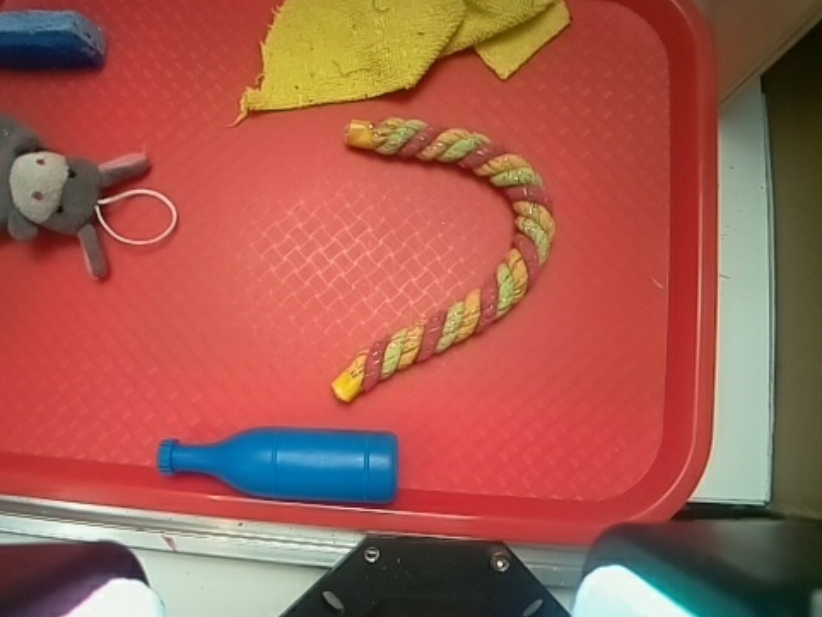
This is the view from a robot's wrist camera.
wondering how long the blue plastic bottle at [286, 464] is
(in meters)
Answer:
Around 0.112 meters, longest side.
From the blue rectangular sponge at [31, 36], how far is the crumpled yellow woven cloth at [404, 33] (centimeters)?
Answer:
I'd say 19.4 centimeters.
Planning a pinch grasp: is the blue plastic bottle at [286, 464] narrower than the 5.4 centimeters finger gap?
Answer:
Yes
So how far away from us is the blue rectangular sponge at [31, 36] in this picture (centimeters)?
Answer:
The depth is 27.9 centimeters.
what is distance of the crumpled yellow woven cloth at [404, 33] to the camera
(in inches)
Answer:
The crumpled yellow woven cloth at [404, 33] sits about 10.7 inches away.
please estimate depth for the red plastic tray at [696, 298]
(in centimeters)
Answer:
Around 26.2 centimeters.
